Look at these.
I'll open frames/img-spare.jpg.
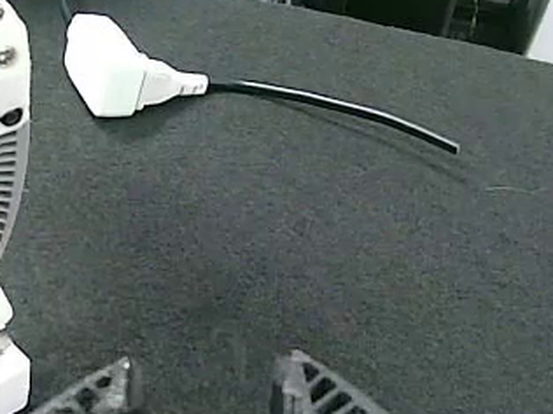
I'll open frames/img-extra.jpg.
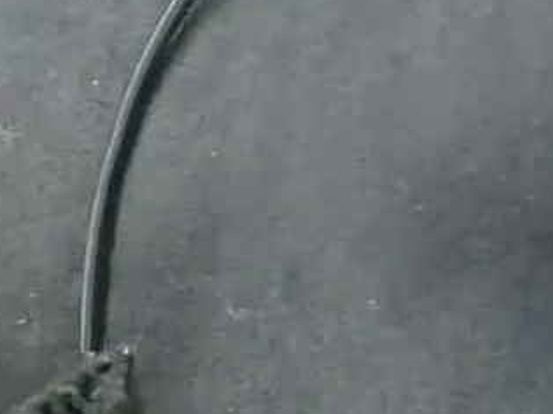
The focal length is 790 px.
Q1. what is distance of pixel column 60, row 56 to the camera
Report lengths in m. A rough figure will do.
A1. Around 0.19 meters

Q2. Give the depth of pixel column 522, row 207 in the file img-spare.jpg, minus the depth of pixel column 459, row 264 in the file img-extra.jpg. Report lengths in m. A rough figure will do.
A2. 0.14 meters

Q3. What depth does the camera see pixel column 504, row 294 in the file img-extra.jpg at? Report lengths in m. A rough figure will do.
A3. Around 0.18 meters

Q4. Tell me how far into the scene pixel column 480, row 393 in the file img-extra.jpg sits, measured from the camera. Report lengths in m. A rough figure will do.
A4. Around 0.18 meters

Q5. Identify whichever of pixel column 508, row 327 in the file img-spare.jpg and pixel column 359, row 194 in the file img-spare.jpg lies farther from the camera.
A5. Pixel column 359, row 194 in the file img-spare.jpg

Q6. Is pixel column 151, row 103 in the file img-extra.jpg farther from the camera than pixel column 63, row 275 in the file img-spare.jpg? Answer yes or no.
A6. No

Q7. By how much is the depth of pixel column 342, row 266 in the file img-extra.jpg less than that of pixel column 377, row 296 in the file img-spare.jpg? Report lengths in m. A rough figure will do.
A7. 0.10 meters

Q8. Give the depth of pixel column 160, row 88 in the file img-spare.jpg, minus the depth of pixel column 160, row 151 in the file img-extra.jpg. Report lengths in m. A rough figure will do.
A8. 0.16 meters

